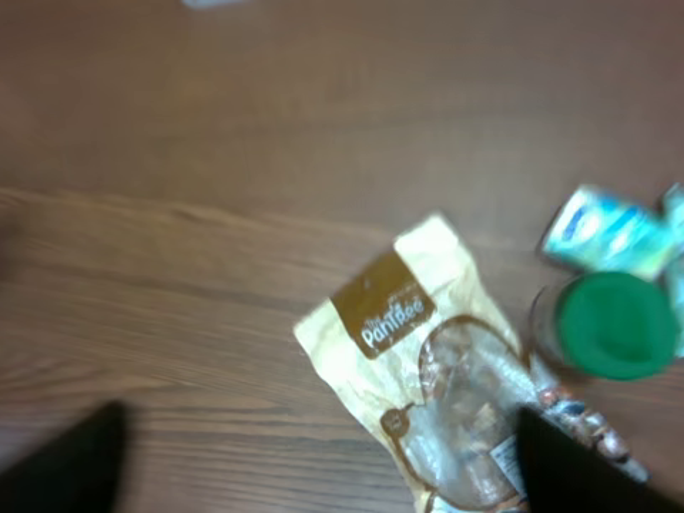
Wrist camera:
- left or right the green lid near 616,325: right
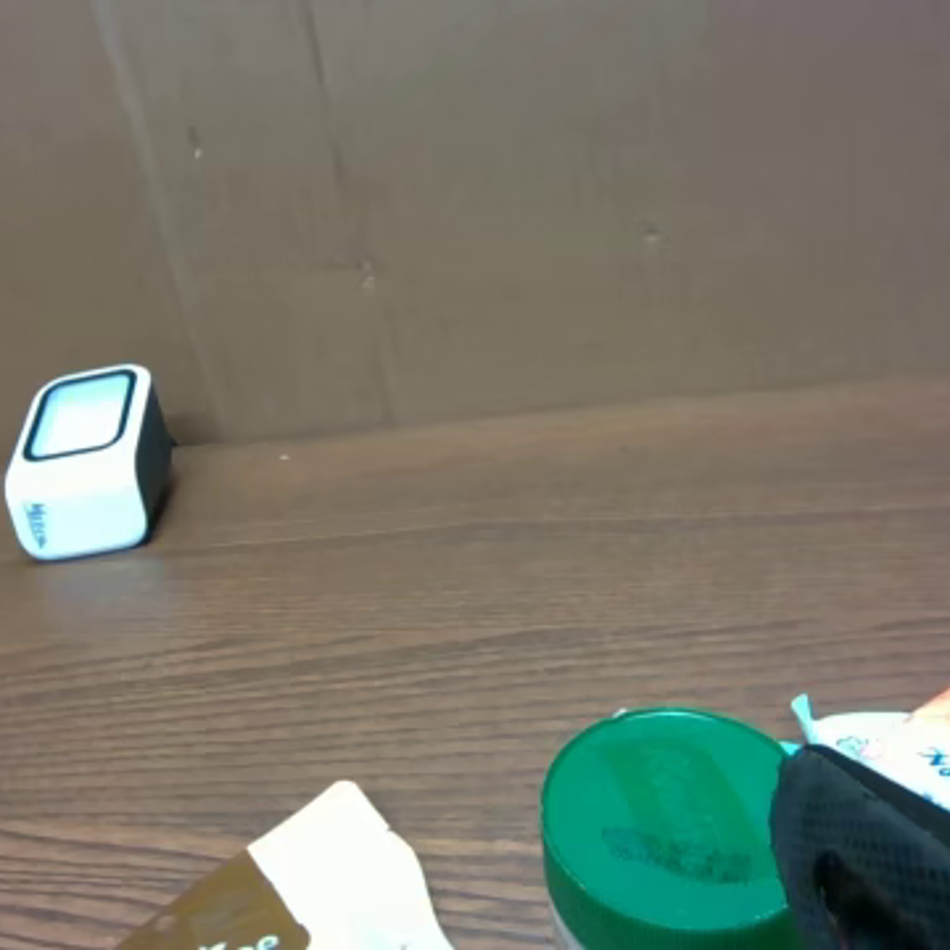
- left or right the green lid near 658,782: right
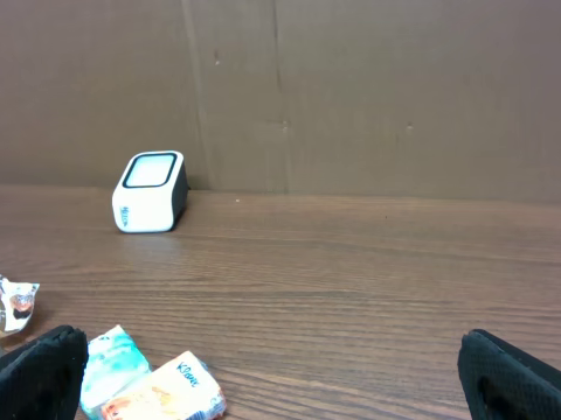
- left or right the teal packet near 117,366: left
